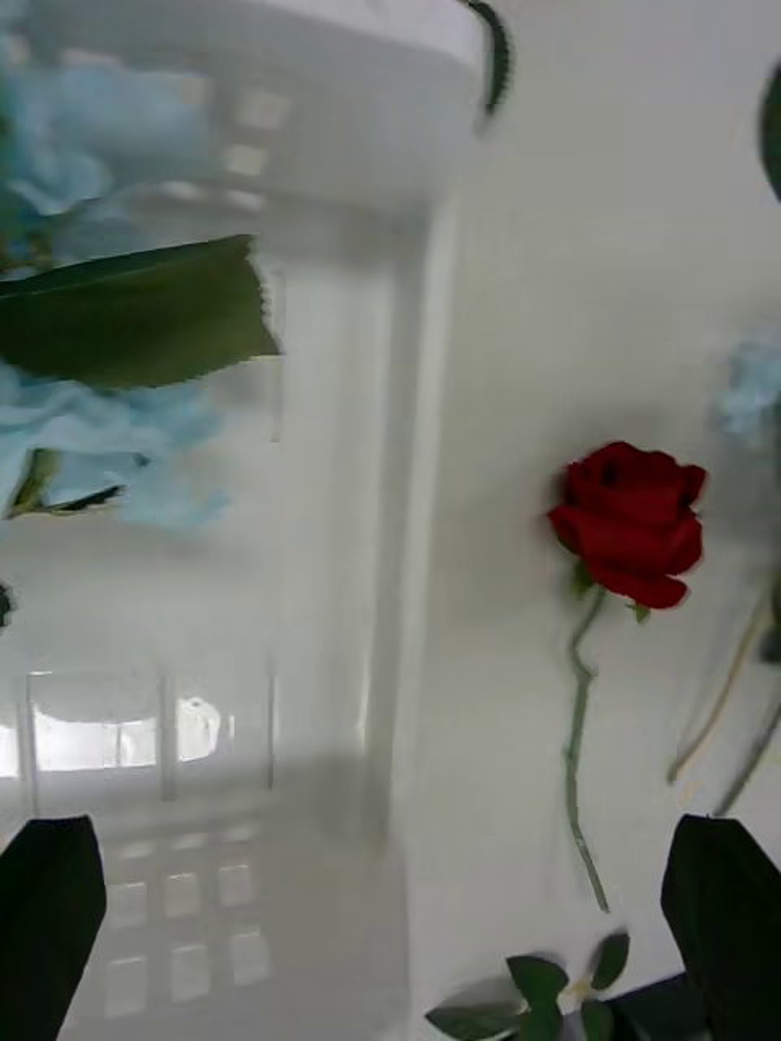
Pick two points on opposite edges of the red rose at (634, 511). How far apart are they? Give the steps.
True span: about 7.9 cm
Opposite edges: (604, 586), (659, 452)
Apparent span = sqrt((659 - 604)^2 + (586 - 452)^2) = 145 px
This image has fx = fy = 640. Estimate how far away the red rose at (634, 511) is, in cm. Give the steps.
Depth = focal length * true span / apparent span = 640 * 7.9 / 145 = 34.9 cm
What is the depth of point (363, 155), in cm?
28.7
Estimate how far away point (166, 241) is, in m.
0.266
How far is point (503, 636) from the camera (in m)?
0.371
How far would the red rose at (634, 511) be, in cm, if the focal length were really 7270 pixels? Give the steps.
Depth = focal length * true span / apparent span = 7270 * 7.9 / 145 = 396.1 cm
